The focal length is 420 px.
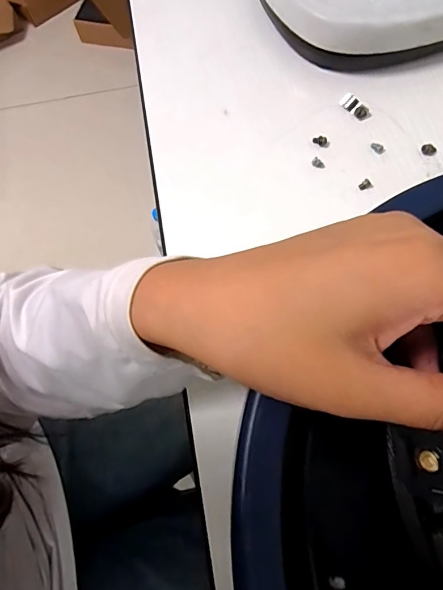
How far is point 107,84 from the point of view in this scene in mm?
1205

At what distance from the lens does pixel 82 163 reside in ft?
4.750

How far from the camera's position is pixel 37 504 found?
1.290 feet

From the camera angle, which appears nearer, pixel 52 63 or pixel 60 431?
pixel 60 431

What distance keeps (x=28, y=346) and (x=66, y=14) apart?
4.776 feet

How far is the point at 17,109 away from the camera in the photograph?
47.72 inches

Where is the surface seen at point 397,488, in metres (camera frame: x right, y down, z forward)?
(0.084, 0.091, 0.220)

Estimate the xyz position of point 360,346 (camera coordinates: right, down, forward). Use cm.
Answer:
(4.2, 1.4, 13.2)

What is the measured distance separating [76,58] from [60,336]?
1.356m

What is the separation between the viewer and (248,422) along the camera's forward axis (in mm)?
167

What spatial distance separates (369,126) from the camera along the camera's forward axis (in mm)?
308

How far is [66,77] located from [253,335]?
140.6cm

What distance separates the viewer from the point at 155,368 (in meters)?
0.194

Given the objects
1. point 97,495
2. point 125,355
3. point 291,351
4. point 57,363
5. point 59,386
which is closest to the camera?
point 291,351

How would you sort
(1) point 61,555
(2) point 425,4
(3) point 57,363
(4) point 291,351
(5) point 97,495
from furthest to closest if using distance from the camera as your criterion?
1. (5) point 97,495
2. (1) point 61,555
3. (2) point 425,4
4. (3) point 57,363
5. (4) point 291,351

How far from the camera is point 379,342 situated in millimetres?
136

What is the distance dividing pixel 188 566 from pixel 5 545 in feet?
0.528

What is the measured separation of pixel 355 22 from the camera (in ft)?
0.919

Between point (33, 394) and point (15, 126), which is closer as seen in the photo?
point (33, 394)

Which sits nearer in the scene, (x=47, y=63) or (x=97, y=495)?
(x=97, y=495)

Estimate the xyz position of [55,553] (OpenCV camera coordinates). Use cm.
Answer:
(-14.4, 22.0, 39.8)

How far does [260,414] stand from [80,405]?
132 millimetres

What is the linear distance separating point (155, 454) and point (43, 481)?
0.428ft
